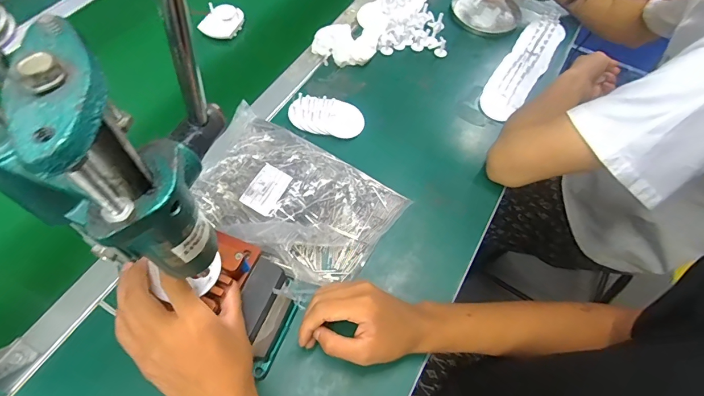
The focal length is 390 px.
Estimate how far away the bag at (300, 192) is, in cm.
50.4
